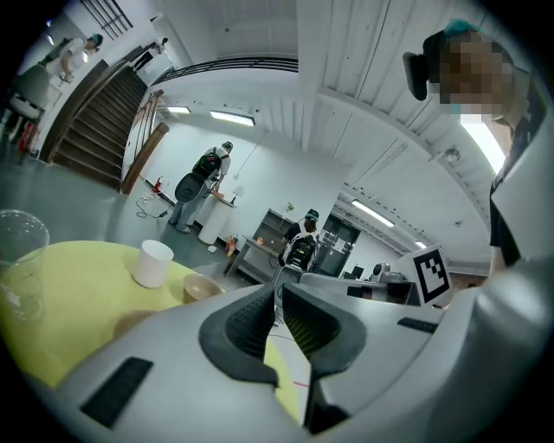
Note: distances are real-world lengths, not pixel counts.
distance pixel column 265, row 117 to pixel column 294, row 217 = 2.1 m.
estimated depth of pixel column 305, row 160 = 2.4 m.
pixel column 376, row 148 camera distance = 1.6 m.
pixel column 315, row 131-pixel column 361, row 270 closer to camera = Pixel column 315, row 131.
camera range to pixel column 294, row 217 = 2.3 m.
